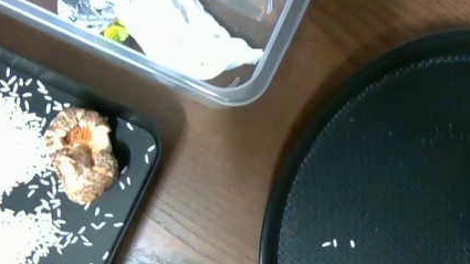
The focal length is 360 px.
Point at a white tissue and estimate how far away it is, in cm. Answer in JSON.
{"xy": [185, 41], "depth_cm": 24.4}
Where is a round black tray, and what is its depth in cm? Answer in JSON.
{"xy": [447, 179], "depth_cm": 29.1}
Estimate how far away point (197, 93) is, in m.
0.27
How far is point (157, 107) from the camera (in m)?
0.27
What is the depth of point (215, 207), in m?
0.27
